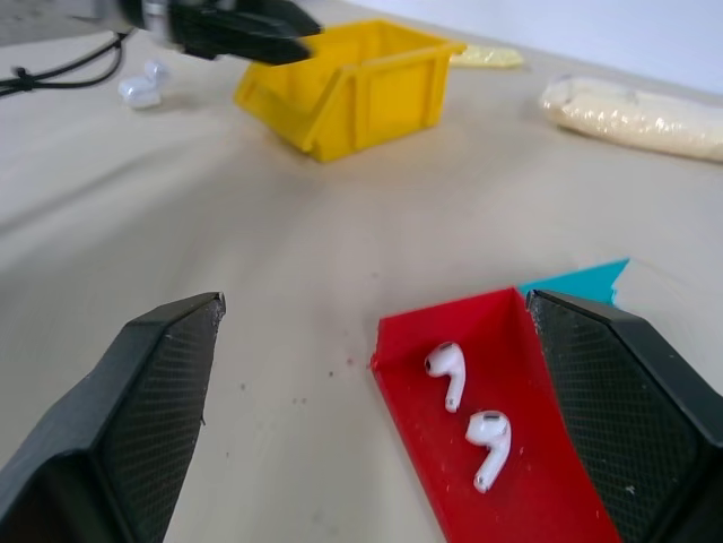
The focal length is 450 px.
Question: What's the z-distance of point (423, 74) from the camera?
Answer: ~406 mm.

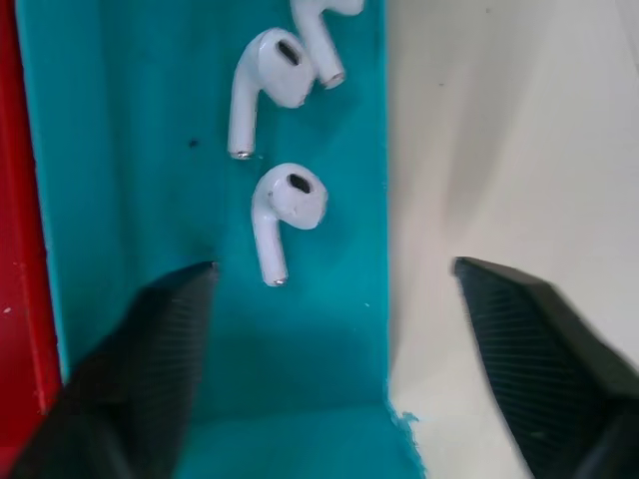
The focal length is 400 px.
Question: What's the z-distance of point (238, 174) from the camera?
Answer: ~117 mm.

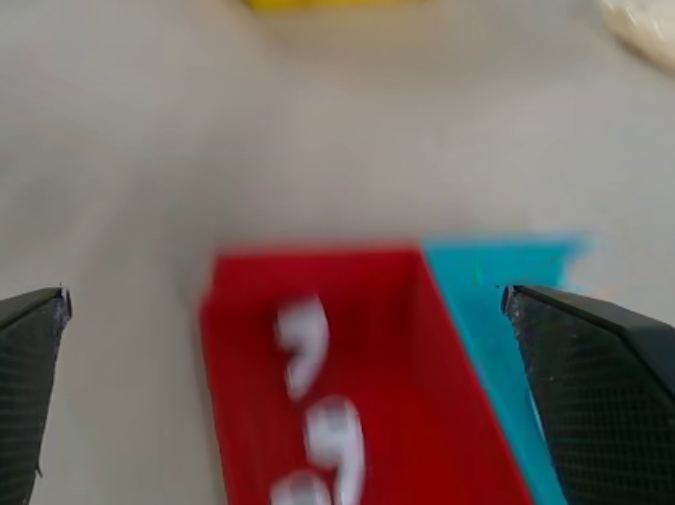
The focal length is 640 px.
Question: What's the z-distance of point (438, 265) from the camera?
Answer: ~239 mm.

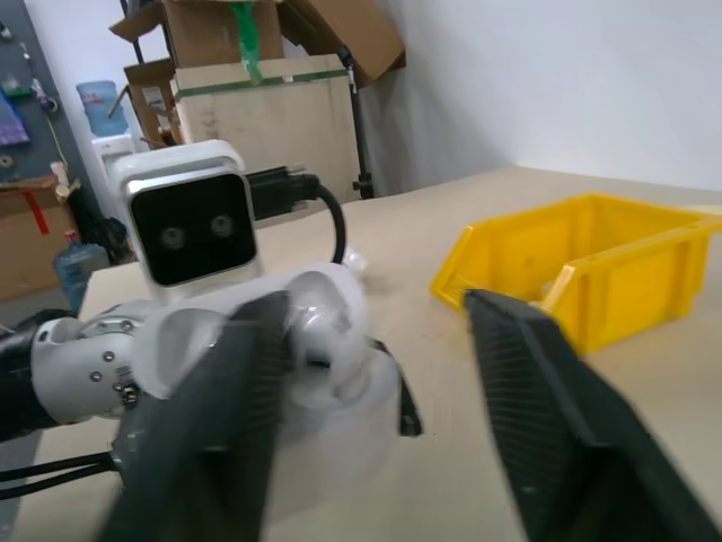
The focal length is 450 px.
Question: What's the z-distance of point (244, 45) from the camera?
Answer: ~898 mm.

